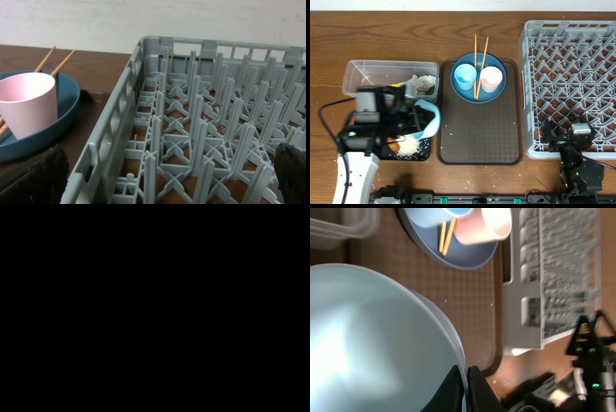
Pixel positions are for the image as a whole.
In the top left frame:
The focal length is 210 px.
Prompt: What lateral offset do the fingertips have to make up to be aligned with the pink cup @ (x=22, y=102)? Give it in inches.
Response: 6.9 in to the left, more or less.

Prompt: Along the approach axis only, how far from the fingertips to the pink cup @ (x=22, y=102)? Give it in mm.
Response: Close to 149 mm.

